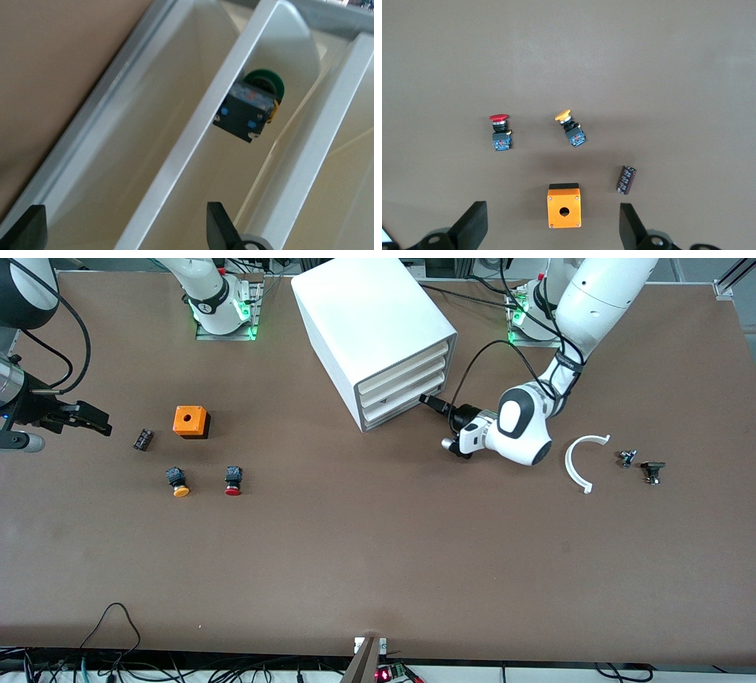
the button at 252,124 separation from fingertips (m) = 0.11
